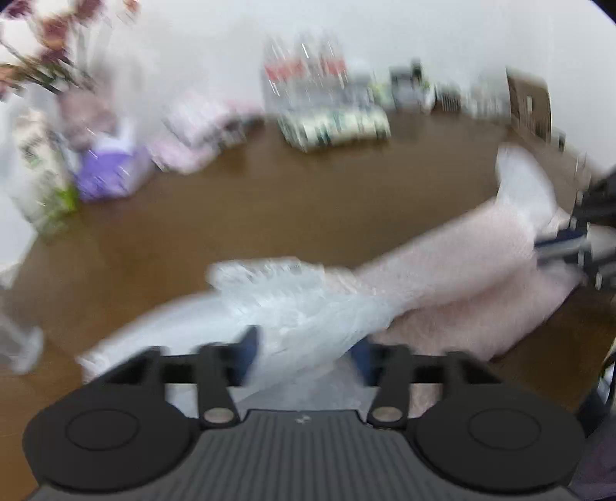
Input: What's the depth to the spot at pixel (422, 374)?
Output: 8.7cm.
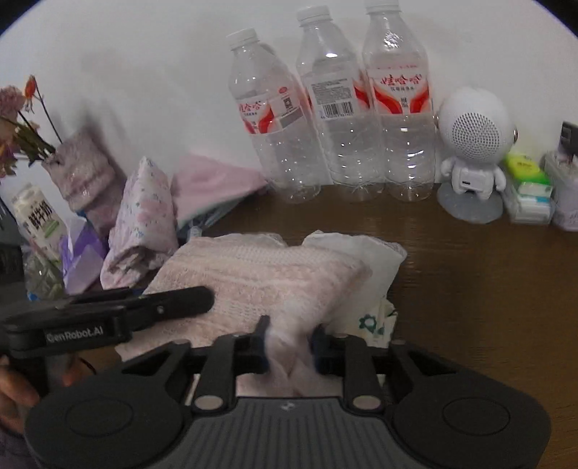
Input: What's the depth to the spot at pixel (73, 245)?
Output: 37.9cm.
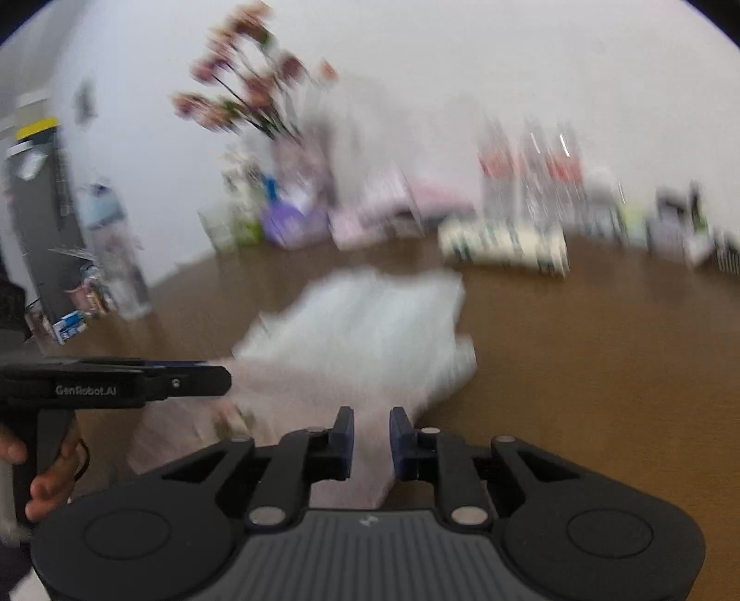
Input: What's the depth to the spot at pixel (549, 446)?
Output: 19.6cm.
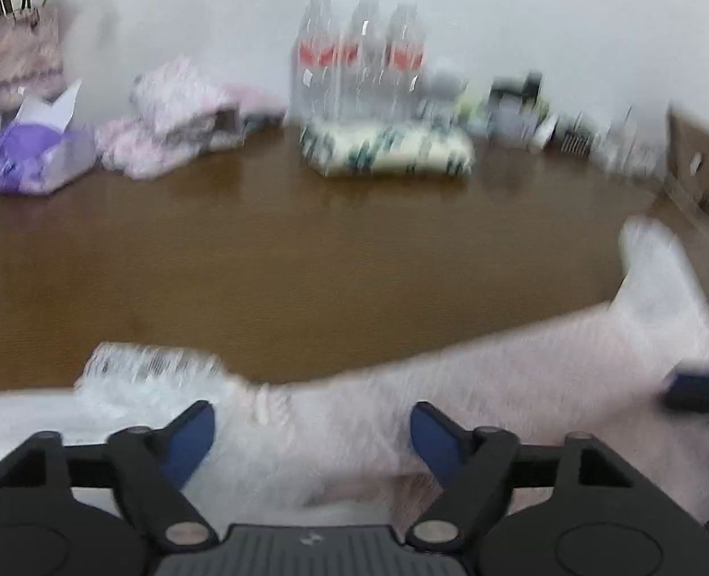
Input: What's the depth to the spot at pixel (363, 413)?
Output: 18.7cm.
